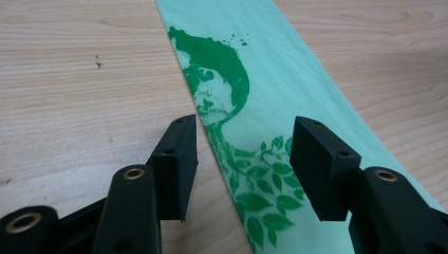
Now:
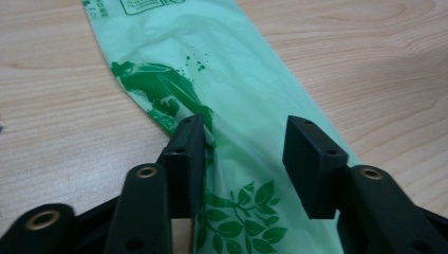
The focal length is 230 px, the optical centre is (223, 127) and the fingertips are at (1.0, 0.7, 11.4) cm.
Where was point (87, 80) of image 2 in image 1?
[159, 39]
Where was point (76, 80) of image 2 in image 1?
[151, 38]
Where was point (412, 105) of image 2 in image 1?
[414, 87]
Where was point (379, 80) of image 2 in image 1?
[388, 66]
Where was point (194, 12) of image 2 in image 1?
[239, 0]
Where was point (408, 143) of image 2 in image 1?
[411, 113]
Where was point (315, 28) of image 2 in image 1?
[335, 22]
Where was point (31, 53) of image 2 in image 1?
[114, 15]
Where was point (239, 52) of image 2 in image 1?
[274, 34]
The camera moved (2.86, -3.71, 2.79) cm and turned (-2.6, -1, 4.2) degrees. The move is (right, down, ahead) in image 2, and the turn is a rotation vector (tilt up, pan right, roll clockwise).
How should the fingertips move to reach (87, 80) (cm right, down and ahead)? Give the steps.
Same point in image 1: (159, 39)
Lens distortion: small
With the camera's turn undone = (159, 39) rotated by (2.6, 1, -4.2) degrees = (155, 32)
Parallax in x = 155 − 87 = 68 px
Pixels from centre = 155 − 223 = -68 px
Depth = (focal length × move right − pixels from centre × move ahead) / parallax = (230 × 2.86 − (-68) × 2.79) / 68 = (657.8 − (-189.72)) / 68 = 847.52 / 68 = 12.5 cm
Right of the camera = (x − centre x) × depth / focal length = (87 − 223) × 12.5 / 230 = -7.4 cm
Down from the camera = (y − centre y) × depth / focal length = (80 − 127) × 12.5 / 230 = -2.6 cm
Offset = (right, down, depth) − fingertips = (-7.4, -2.6, 12.5) − (1.0, 0.7, 11.4) = (-8.4, -3.3, 1.1) cm
Between the fingers? no
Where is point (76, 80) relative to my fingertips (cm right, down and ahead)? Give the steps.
Same point in image 1: (151, 38)
Lens distortion: small
With the camera's turn undone = (151, 38) rotated by (2.6, 1, -4.2) degrees = (147, 32)
Parallax in x = 147 − 76 = 71 px
Pixels from centre = 147 − 223 = -76 px
Depth = (focal length × move right − pixels from centre × move ahead) / parallax = (230 × 2.86 − (-76) × 2.79) / 71 = (657.8 − (-212.04)) / 71 = 869.84 / 71 = 12.3 cm
Right of the camera = (x − centre x) × depth / focal length = (76 − 223) × 12.3 / 230 = -7.9 cm
Down from the camera = (y − centre y) × depth / focal length = (80 − 127) × 12.3 / 230 = -2.5 cm
Offset = (right, down, depth) − fingertips = (-7.9, -2.5, 12.3) − (1.0, 0.7, 11.4) = (-8.9, -3.2, 0.9) cm
Between the fingers? no
